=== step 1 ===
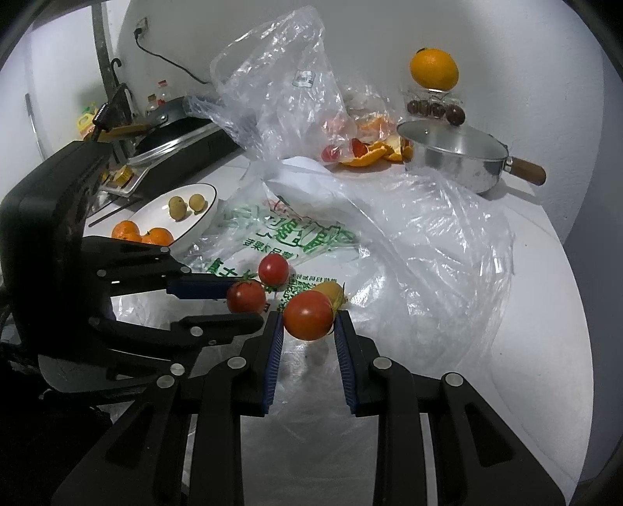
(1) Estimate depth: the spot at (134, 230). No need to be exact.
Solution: Looks like 255 millimeters.
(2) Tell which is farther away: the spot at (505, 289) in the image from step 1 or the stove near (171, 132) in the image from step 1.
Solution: My answer is the stove near (171, 132) in the image from step 1.
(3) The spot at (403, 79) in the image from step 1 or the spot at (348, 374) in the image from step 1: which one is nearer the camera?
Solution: the spot at (348, 374) in the image from step 1
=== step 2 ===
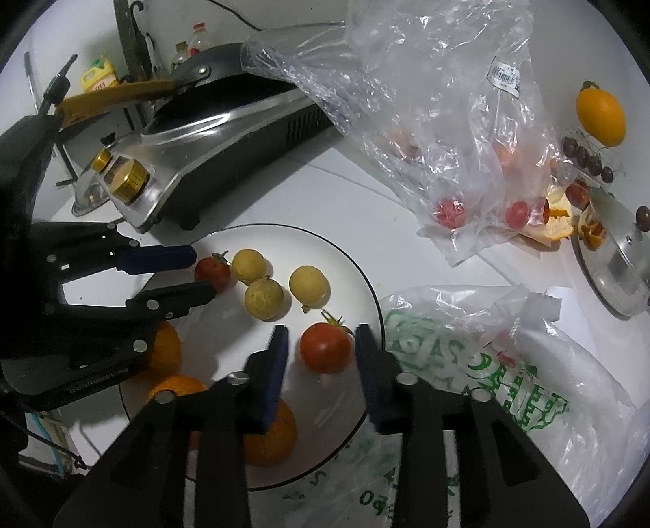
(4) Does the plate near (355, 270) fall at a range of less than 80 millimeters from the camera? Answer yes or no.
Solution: No.
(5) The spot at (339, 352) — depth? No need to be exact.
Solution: 124 millimeters or so.
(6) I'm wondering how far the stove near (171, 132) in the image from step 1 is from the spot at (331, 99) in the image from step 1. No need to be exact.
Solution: That's roughly 365 millimeters.
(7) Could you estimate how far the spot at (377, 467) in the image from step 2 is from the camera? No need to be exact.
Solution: That's 104 millimeters.
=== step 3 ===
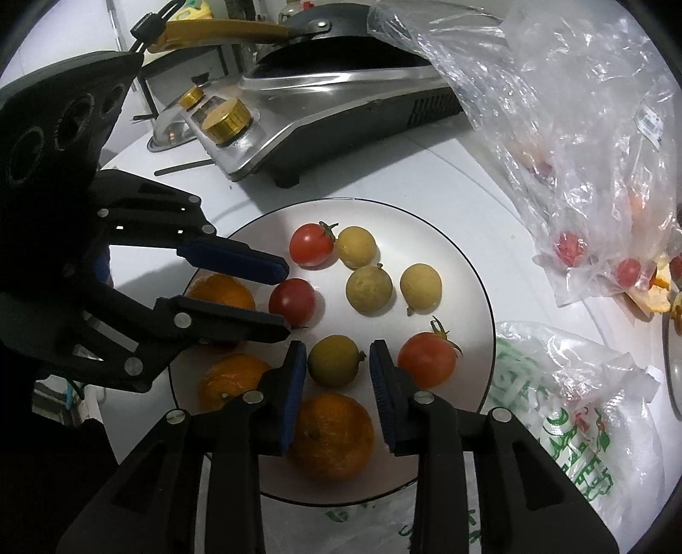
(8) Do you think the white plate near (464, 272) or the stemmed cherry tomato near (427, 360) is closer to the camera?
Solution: I'd say the stemmed cherry tomato.
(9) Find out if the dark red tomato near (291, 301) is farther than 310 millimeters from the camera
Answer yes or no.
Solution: No.
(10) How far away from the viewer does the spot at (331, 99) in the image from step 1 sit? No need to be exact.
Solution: Estimated at 298 millimeters.
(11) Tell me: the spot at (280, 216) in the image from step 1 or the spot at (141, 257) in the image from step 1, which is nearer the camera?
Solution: The spot at (141, 257) in the image from step 1 is closer to the camera.
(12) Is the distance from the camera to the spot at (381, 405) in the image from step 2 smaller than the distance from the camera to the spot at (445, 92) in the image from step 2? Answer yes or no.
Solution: Yes.
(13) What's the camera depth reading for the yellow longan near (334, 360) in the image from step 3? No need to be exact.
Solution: Close to 111 millimeters.
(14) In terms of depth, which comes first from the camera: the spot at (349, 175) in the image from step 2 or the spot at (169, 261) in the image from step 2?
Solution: That would be the spot at (169, 261) in the image from step 2.
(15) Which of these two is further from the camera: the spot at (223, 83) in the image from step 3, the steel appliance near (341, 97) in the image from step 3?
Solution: The spot at (223, 83) in the image from step 3 lies farther out.
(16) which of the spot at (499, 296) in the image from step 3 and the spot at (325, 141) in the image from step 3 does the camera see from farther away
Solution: The spot at (325, 141) in the image from step 3, it's more distant.
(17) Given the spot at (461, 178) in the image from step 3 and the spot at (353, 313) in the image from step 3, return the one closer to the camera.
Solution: Going with the spot at (353, 313) in the image from step 3.
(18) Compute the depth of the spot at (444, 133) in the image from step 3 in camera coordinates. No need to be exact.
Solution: 278 millimeters.
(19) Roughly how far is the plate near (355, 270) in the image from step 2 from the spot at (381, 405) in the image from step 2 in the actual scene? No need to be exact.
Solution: About 90 millimeters, straight-line.
